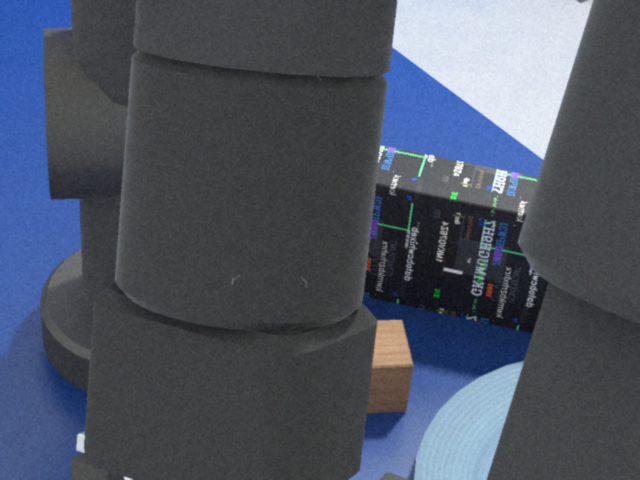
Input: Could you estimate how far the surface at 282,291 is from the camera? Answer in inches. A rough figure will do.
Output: 15 in.
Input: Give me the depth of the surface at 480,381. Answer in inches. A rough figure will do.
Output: 34 in.
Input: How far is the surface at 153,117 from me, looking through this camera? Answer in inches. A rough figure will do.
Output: 15 in.
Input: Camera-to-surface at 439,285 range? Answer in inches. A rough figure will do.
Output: 36 in.
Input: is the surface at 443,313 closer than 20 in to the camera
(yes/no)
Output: No.
